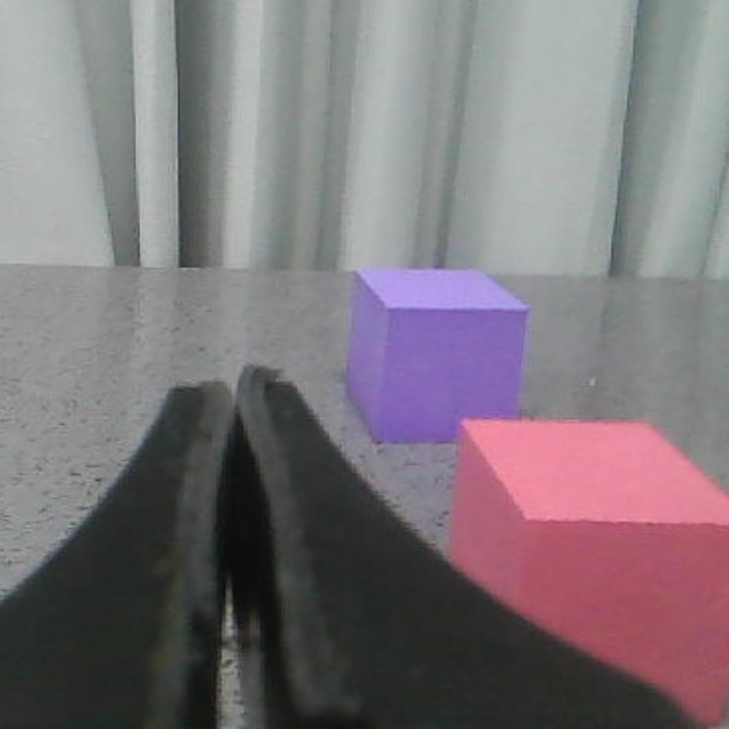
(1) If y coordinates were measured upward from the bottom edge of the photo, which of the pink-red cube at [584, 524] or the purple cube at [438, 334] would have the smaller y?
Solution: The pink-red cube.
(2) To touch the purple cube at [438, 334], would the camera have to travel farther than the pink-red cube at [584, 524] is from it?
Solution: Yes.
(3) If the photo were rotated 90 degrees clockwise, which would be further right: the purple cube at [438, 334] or the pink-red cube at [584, 524]?
Solution: The purple cube.
